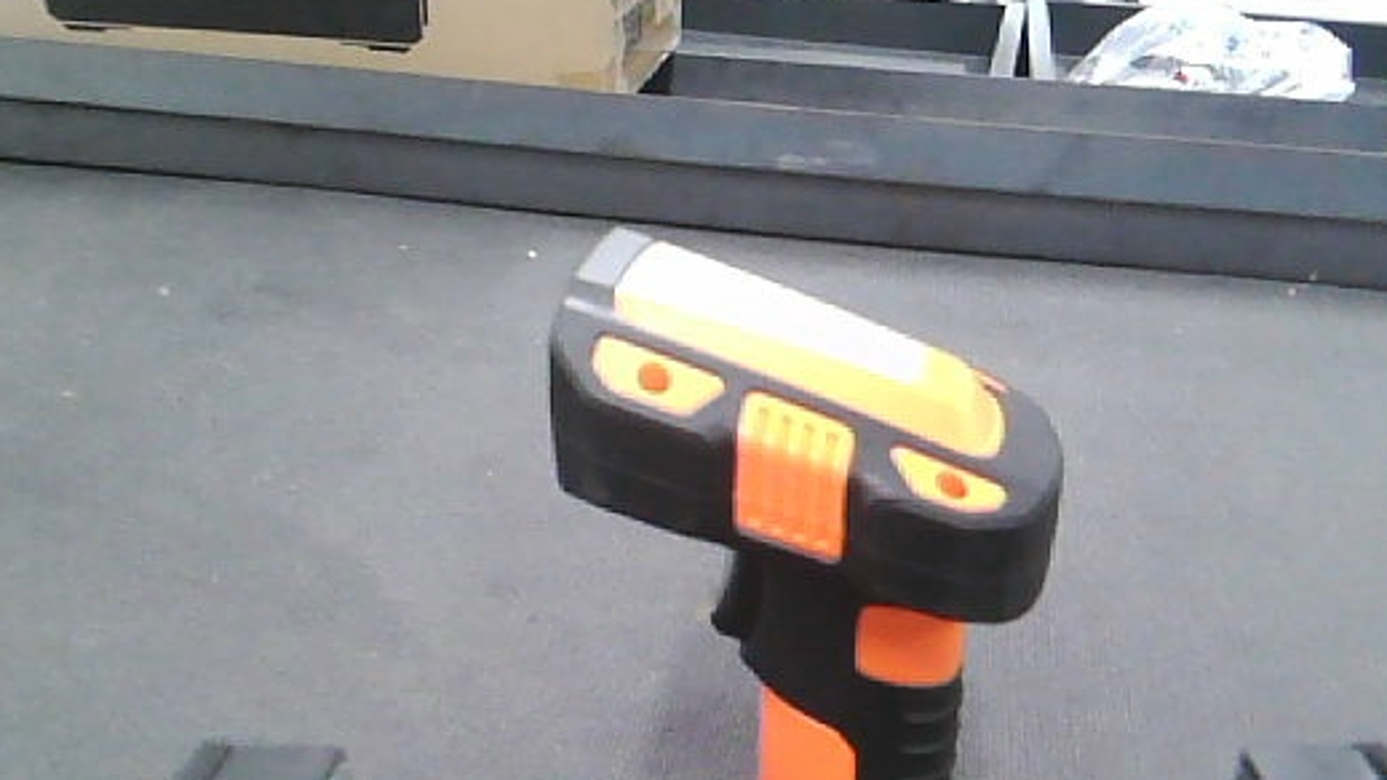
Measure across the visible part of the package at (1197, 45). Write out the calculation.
Real size ≈ 26.3 cm
Endpoints: (1105, 39), (1350, 56)
Size in the image = √((1350 - 1105)² + (56 - 39)²) = 246 px
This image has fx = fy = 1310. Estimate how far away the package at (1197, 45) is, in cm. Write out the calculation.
Depth = focal length × real size / size in the image = 1310 × 26.3 / 246 = 140.1 cm
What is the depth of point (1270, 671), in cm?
45.9
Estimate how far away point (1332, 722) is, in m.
0.438
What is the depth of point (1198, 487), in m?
0.568
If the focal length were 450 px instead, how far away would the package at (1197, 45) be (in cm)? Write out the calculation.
Depth = focal length × real size / size in the image = 450 × 26.3 / 246 = 48.1 cm
